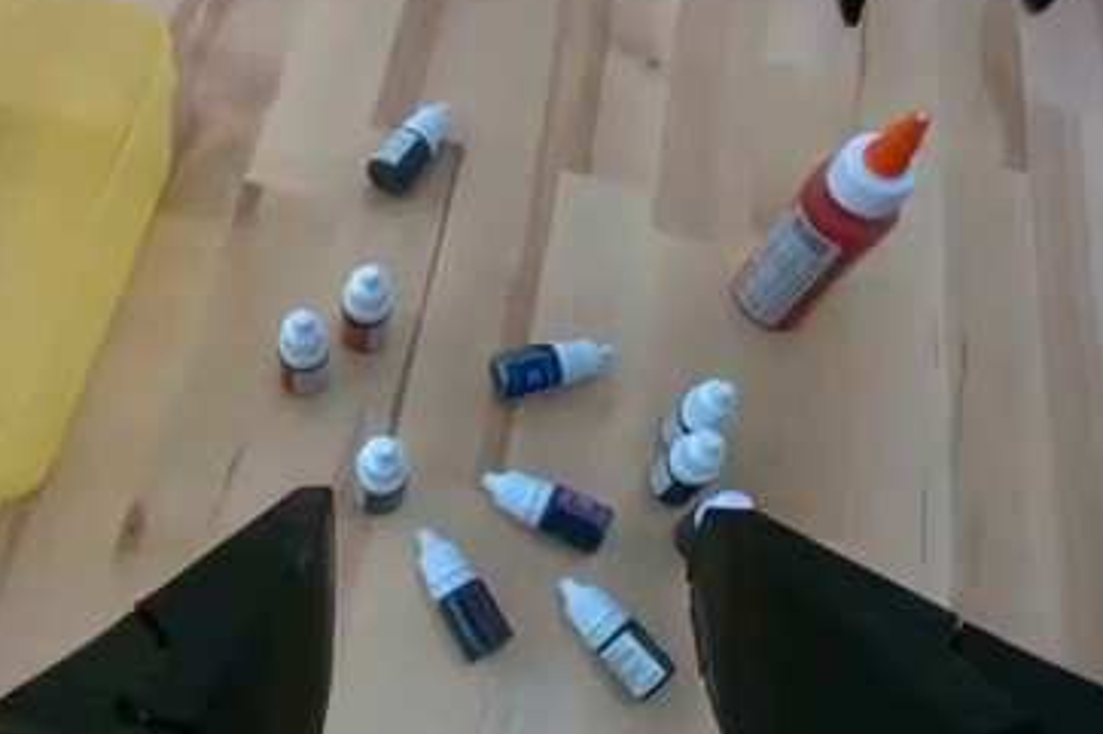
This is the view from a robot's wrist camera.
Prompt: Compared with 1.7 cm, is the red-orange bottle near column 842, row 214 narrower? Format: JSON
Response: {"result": false}

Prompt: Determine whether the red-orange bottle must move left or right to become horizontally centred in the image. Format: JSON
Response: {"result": "left"}

